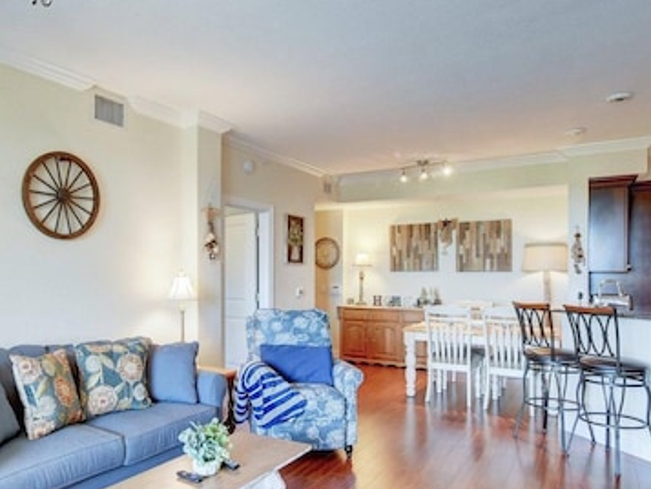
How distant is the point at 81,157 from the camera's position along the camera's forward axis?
344 centimetres

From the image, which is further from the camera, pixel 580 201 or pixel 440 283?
pixel 440 283

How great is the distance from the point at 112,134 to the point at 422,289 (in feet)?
17.5

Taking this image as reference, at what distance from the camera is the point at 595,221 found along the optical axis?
19.6 feet

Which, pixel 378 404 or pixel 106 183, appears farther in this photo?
pixel 378 404

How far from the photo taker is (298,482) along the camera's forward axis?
10.3ft

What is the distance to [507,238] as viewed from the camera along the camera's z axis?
748 cm

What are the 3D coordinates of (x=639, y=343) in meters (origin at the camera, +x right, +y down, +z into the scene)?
(2.23, 0.74, 4.22)

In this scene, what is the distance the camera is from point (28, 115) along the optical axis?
308 centimetres

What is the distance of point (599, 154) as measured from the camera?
5.97 m

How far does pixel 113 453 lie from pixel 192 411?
0.70m

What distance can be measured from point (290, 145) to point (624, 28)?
3002 mm

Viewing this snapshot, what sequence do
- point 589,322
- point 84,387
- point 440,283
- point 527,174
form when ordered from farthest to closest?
point 440,283 → point 527,174 → point 589,322 → point 84,387

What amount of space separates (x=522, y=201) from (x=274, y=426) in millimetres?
5185

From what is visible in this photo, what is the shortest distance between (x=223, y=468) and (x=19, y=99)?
2.56 m

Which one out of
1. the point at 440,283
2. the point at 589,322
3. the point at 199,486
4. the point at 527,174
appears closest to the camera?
the point at 199,486

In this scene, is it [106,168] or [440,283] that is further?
[440,283]

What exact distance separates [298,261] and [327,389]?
9.13 feet

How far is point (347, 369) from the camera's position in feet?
12.4

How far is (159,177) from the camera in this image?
4124 mm

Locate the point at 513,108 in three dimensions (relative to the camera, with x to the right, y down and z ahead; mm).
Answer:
(1461, -1083, 4617)

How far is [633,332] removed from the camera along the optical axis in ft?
14.0

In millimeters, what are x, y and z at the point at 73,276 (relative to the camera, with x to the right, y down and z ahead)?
(-1745, 218, 3317)
